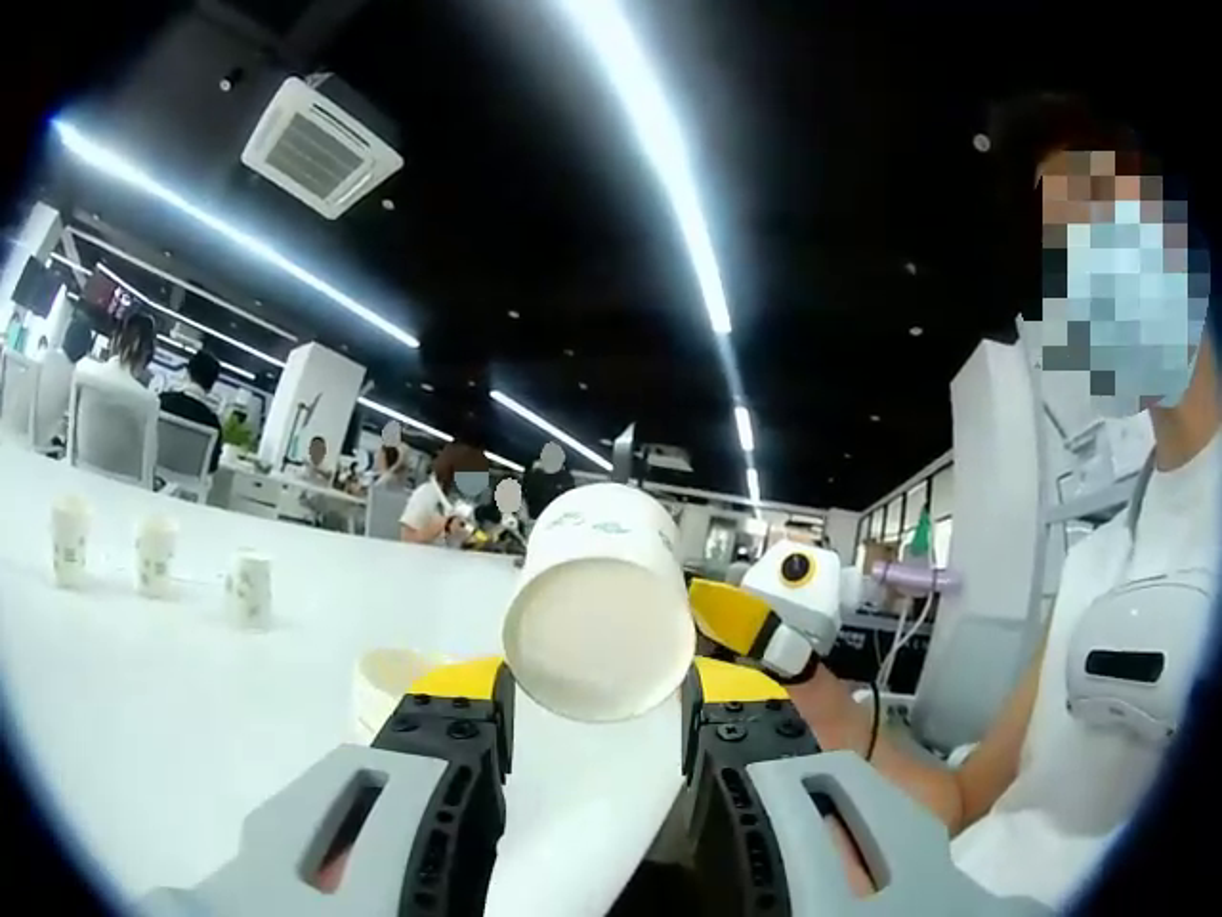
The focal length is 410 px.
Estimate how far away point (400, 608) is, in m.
0.595
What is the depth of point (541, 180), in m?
1.838
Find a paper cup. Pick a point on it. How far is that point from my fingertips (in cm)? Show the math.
Where the fingertips would meet: pixel (599, 635), depth ≈ 12.4 cm
Paper cup: pixel (600, 635), depth ≈ 9.5 cm
Ahead = object depth - fingertip depth = 9.5 - 12.4 = -2.9 cm
Right of the fingertips ≈ 0.1 cm
Down from the fingertips ≈ -1.2 cm
Total distance = sqrt(ahead^2 + right^2 + down^2) = sqrt((-2.9)^2 + 0.1^2 + (-1.2)^2) = 3.1 cm
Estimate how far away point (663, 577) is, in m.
0.095
